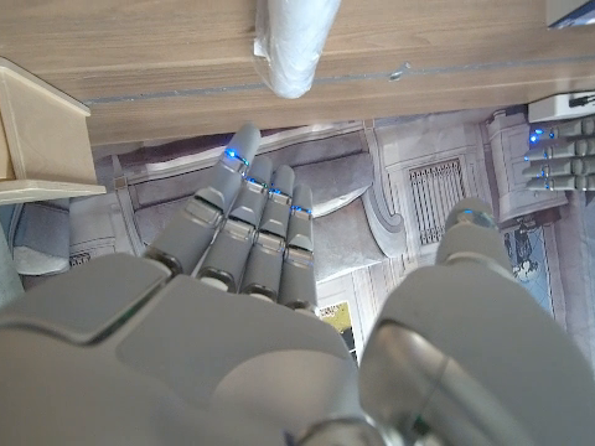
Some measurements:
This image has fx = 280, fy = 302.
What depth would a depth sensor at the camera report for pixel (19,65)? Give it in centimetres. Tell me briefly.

Roughly 28.0 cm.

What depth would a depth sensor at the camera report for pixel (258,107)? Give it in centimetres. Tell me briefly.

Roughly 49.3 cm.

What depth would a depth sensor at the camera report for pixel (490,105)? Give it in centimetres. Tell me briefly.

Roughly 68.2 cm.

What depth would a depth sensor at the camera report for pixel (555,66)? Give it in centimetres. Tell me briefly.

Roughly 44.9 cm.

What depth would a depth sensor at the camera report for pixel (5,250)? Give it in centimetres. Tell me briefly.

Roughly 66.0 cm.

